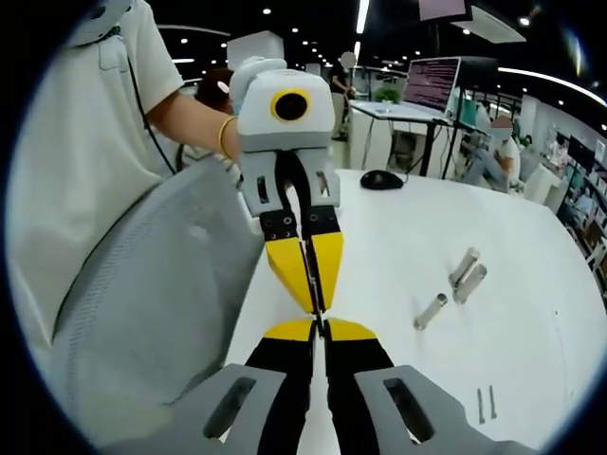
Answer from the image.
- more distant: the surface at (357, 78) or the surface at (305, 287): surface at (357, 78)
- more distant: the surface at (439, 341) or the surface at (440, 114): surface at (440, 114)
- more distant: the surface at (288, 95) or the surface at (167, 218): surface at (167, 218)
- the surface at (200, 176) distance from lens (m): 0.241
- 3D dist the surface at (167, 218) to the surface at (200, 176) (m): 0.079
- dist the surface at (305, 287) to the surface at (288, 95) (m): 0.122
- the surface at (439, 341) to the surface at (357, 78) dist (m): 5.425
